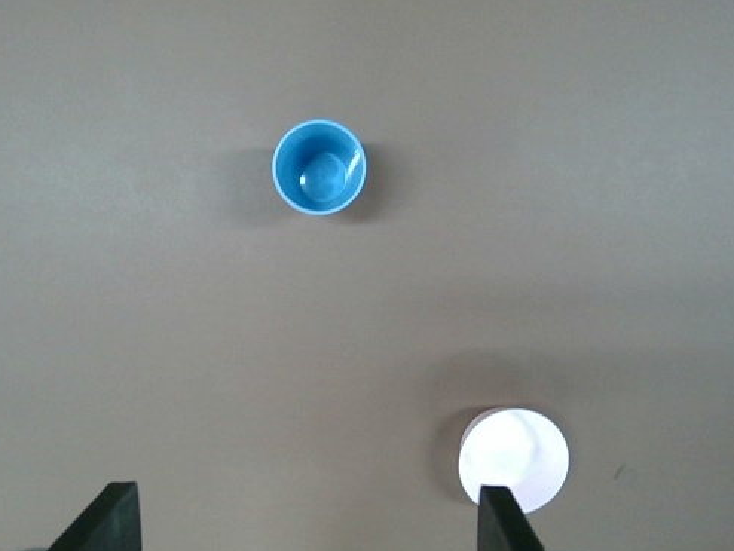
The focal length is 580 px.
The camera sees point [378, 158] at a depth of 617 mm.
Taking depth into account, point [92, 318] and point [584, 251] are 541 mm apart.
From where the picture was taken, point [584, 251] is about 638 mm away.
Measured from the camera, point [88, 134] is 596 mm away.
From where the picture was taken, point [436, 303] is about 634 mm away.
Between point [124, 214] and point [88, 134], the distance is 90 mm.
